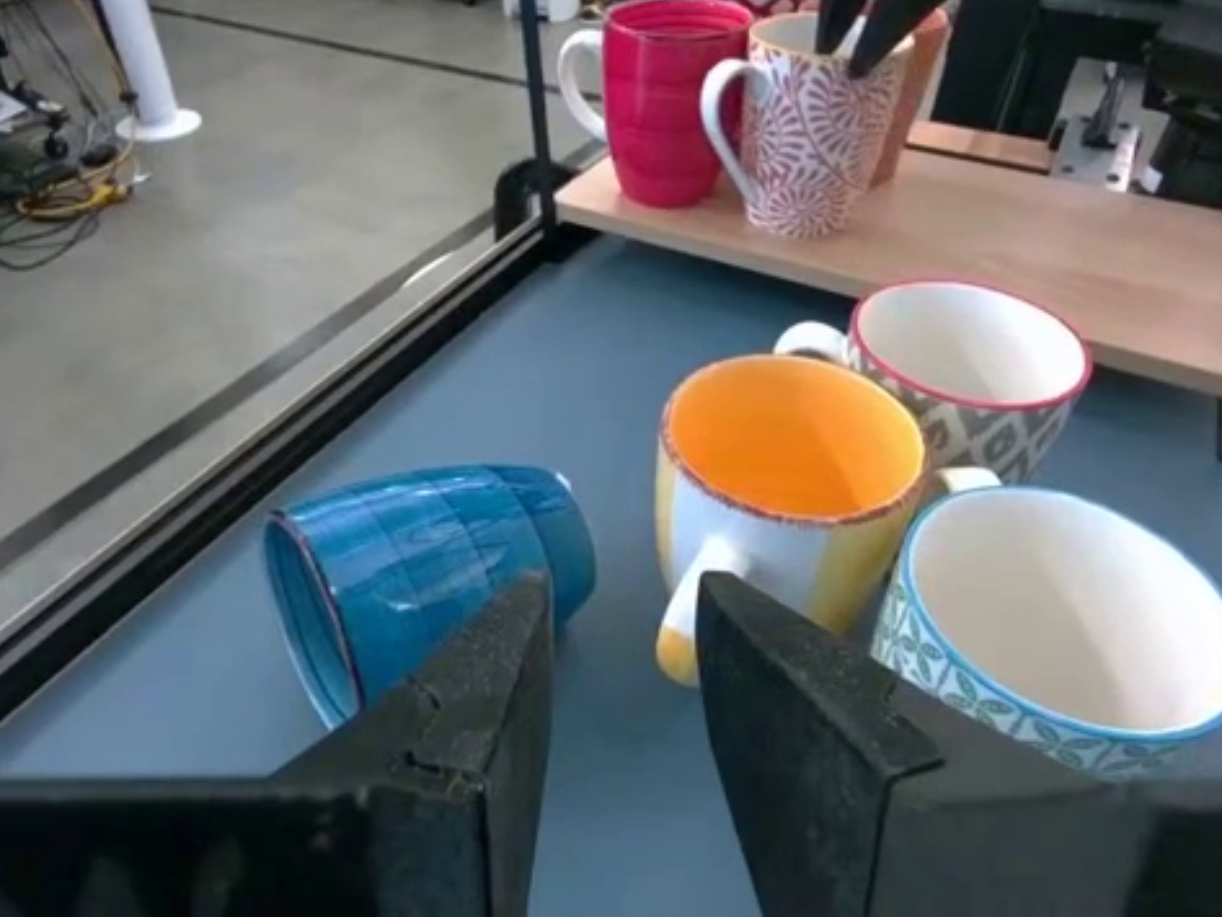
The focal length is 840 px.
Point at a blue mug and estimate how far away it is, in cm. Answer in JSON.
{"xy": [427, 582], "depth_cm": 26.1}
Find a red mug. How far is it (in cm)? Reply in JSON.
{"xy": [670, 99], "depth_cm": 47.6}
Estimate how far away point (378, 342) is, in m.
0.469
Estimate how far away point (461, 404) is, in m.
0.451
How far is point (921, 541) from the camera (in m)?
0.238
